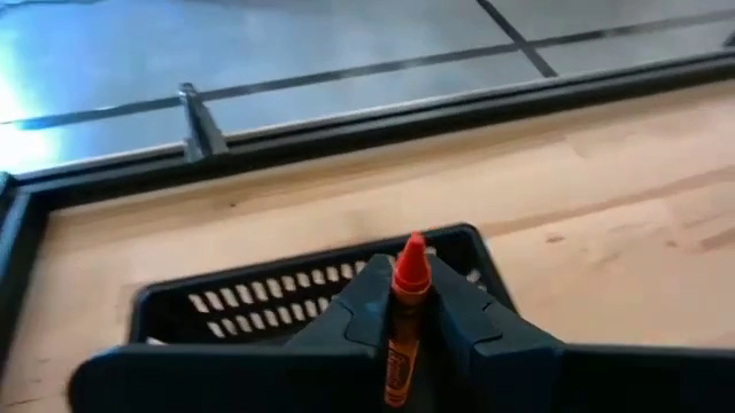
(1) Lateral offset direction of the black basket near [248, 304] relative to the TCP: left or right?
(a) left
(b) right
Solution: a
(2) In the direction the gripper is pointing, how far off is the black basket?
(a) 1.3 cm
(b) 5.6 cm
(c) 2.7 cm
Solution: b
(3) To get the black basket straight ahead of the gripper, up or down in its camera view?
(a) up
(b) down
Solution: b
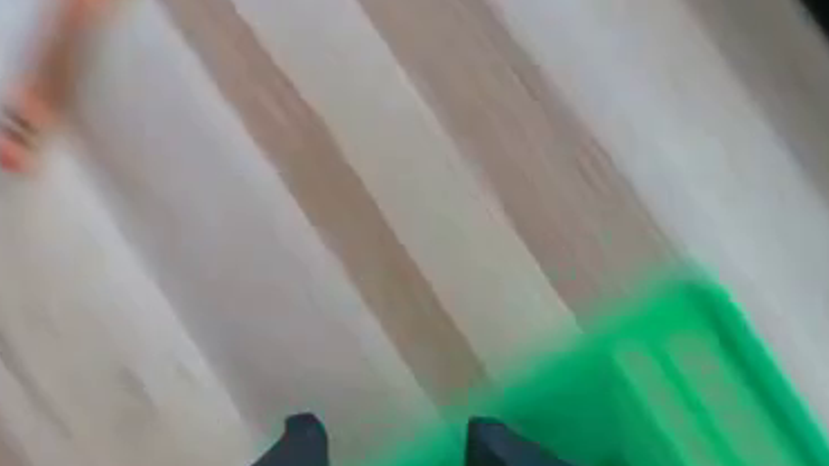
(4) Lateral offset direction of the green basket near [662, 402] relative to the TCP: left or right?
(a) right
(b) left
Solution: a
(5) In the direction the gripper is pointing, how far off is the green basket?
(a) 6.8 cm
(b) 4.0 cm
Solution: a
